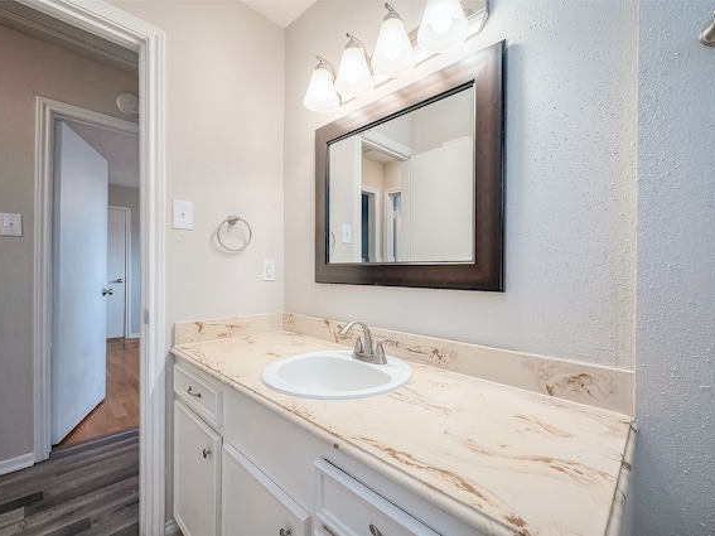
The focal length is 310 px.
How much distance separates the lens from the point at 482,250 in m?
0.88

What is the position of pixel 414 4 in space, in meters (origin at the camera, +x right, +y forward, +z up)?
(0.20, 1.06, 0.92)

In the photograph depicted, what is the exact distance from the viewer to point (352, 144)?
4.25 ft

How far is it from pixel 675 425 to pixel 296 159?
1.60m

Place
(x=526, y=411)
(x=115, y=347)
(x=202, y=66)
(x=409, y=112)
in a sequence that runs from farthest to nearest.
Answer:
(x=115, y=347) → (x=202, y=66) → (x=409, y=112) → (x=526, y=411)

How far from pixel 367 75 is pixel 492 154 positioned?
627 mm

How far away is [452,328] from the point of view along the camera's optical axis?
98 cm

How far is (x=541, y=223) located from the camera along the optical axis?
0.79 metres

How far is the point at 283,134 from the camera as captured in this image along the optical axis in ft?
5.38

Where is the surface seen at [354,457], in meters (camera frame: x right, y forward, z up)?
(0.00, 0.53, -0.33)

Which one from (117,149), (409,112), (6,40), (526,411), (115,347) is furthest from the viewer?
(115,347)

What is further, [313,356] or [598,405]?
[313,356]

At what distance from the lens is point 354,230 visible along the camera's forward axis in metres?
1.29

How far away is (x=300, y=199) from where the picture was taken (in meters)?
1.55

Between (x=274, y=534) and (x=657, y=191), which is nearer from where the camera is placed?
(x=657, y=191)

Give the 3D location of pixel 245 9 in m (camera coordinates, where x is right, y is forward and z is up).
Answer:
(-0.54, 1.49, 1.24)

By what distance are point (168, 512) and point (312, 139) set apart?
170cm

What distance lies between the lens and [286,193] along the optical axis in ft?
5.33

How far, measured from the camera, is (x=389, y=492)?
1.65 ft

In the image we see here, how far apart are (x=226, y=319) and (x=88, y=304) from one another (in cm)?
157

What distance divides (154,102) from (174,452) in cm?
139

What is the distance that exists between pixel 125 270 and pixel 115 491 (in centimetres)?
396

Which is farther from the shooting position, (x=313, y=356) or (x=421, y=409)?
(x=313, y=356)
